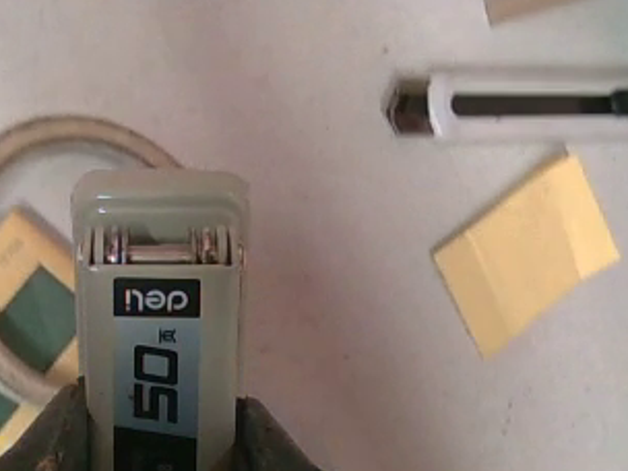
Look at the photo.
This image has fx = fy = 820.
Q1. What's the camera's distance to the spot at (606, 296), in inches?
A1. 15.0 in.

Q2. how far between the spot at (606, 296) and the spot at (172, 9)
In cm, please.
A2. 22.7 cm.

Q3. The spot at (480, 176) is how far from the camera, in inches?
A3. 13.6 in.

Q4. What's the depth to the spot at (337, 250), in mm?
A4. 309 mm.

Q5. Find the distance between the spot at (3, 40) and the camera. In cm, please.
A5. 24.7 cm.

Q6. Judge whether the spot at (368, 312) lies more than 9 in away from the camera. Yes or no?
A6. Yes.

